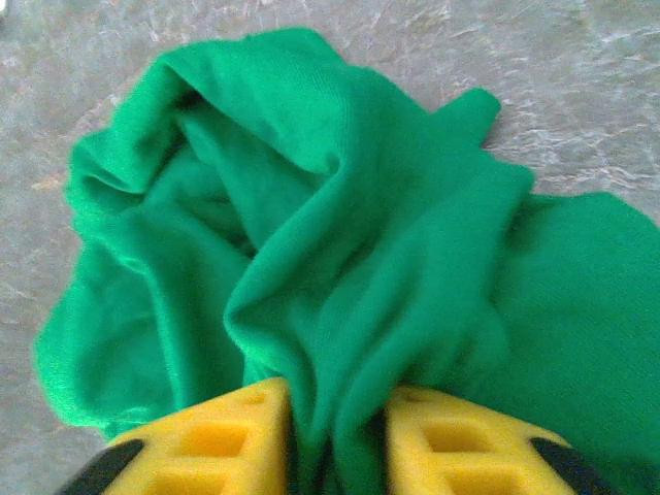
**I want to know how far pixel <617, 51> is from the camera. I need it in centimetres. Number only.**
13.8

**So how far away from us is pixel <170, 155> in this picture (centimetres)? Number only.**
13.2

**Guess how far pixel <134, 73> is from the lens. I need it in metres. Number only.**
0.254

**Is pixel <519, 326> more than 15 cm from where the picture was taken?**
No.

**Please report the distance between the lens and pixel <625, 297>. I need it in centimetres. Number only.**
9.2

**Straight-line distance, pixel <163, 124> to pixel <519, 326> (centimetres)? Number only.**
11.7

